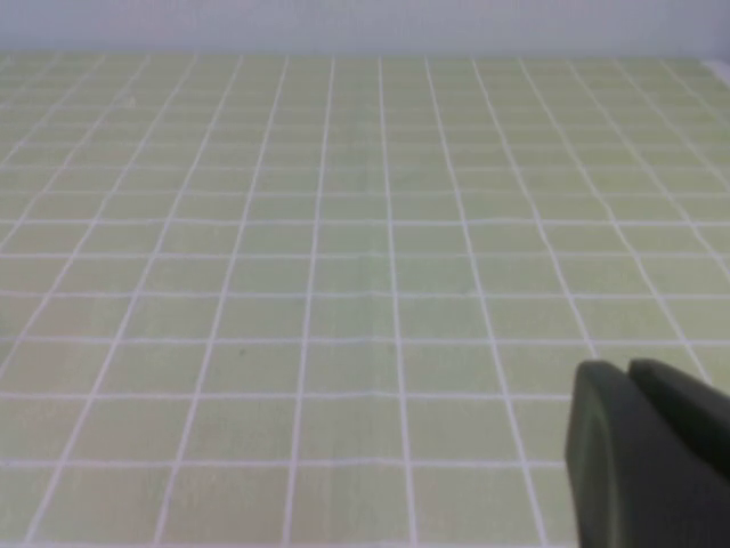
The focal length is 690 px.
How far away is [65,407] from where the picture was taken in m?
0.34

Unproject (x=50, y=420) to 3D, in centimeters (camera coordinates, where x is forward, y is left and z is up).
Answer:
(33.2, 14.8, -6.3)

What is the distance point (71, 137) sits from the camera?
0.59 m

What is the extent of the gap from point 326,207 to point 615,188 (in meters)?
0.22

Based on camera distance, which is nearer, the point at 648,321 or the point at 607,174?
the point at 648,321

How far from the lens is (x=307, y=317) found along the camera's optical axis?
39.4 centimetres

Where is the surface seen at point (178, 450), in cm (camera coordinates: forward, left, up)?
(31.7, 8.4, -7.4)

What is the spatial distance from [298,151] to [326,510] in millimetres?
348

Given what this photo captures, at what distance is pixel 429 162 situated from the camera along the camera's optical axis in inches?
21.78

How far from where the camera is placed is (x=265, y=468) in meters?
0.31

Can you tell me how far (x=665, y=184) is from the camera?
1.722 ft

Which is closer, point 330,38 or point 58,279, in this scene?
point 58,279

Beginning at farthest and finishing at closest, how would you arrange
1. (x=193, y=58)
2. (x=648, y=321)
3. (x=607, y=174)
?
(x=193, y=58)
(x=607, y=174)
(x=648, y=321)

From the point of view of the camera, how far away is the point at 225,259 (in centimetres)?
44.1

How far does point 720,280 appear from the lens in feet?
1.40

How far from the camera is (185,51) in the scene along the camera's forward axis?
2.506 ft

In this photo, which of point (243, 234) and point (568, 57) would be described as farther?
point (568, 57)

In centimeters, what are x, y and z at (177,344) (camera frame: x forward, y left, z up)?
(37.6, 10.0, -3.0)

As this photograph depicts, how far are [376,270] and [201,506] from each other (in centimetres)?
19.0

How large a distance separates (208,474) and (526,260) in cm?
24.1

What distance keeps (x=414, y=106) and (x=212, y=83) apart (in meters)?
0.20

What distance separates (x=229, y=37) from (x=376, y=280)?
458 millimetres

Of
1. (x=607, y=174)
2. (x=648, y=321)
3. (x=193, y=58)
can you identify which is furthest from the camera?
(x=193, y=58)
